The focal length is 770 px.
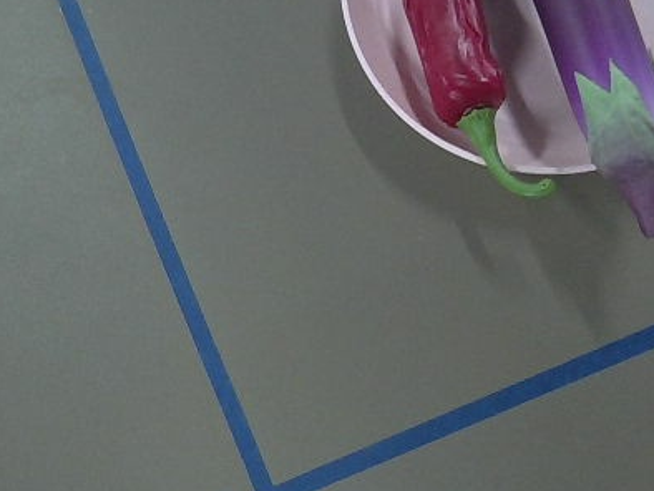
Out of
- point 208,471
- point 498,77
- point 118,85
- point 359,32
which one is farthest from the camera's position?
point 118,85

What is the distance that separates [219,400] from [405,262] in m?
0.120

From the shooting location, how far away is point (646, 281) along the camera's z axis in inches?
13.88

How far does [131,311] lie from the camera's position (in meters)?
0.420

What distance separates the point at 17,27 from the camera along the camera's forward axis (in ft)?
1.473

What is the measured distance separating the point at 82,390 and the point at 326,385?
0.135 m

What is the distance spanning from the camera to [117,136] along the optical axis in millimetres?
429

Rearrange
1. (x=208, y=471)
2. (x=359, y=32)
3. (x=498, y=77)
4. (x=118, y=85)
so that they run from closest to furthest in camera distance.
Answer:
1. (x=498, y=77)
2. (x=359, y=32)
3. (x=208, y=471)
4. (x=118, y=85)

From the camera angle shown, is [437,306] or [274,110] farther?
[274,110]

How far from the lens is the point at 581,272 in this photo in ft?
1.183

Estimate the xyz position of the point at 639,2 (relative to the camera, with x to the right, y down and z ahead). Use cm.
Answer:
(14.9, -11.6, 35.6)

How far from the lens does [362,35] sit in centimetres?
36.8

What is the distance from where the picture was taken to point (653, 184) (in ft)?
0.996

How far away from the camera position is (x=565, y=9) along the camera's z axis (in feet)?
1.039

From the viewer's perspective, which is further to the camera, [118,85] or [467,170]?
[118,85]

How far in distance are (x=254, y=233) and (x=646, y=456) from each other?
221 millimetres

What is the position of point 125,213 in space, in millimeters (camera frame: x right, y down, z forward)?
(-108, -17, 425)

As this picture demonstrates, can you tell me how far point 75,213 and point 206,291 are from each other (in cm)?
8.7

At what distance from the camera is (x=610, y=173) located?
30.8 cm

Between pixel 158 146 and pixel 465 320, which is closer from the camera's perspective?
pixel 465 320

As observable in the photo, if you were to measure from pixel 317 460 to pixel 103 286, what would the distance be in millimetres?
148

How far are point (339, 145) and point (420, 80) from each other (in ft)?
0.174

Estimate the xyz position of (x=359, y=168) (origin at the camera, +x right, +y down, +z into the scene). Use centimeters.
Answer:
(1.7, -3.9, 39.2)
